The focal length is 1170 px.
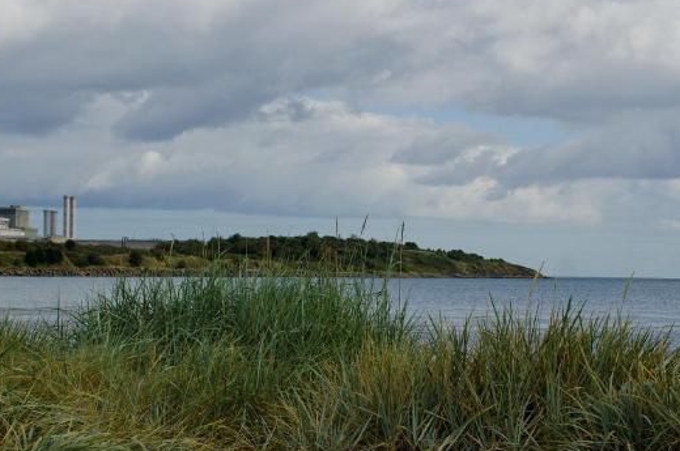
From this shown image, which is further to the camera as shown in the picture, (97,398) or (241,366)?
(241,366)

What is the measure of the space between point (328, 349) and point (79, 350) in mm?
2082

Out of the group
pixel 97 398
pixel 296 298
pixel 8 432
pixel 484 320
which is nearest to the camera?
pixel 8 432

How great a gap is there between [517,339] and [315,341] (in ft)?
7.78

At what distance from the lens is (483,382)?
8.39 metres

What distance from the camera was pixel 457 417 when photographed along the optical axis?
8.27 metres

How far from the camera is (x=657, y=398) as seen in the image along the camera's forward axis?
7.30 m

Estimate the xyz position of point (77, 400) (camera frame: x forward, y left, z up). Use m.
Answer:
(7.49, 1.66, -1.11)

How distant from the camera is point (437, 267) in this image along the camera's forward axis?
14.4 meters

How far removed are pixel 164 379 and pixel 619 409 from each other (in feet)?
11.1

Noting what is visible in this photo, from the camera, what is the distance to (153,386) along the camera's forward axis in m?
8.62

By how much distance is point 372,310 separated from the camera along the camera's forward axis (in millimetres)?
10883

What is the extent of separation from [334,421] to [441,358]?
2.95 ft

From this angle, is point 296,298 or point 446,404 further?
point 296,298

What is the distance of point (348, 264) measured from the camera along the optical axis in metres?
11.8

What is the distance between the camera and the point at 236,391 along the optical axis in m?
9.06

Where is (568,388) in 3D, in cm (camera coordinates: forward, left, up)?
(802, -156, -112)

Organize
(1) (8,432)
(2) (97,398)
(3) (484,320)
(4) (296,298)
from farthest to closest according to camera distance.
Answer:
(4) (296,298), (3) (484,320), (2) (97,398), (1) (8,432)

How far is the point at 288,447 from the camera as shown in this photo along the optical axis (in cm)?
826

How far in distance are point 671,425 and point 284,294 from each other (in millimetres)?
4352

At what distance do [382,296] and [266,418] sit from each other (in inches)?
91.4

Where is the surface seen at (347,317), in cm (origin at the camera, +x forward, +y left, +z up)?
(1057, -7, -83)

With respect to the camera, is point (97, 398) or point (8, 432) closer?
point (8, 432)
